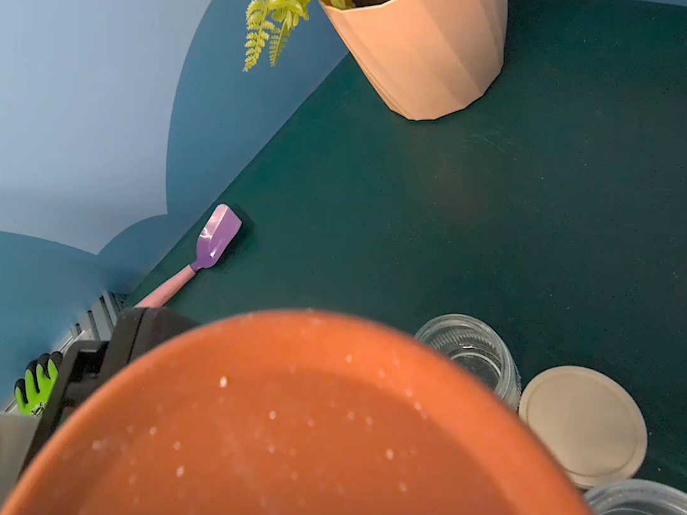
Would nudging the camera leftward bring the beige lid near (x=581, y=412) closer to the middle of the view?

no

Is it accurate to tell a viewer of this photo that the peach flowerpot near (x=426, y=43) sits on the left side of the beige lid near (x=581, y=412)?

yes

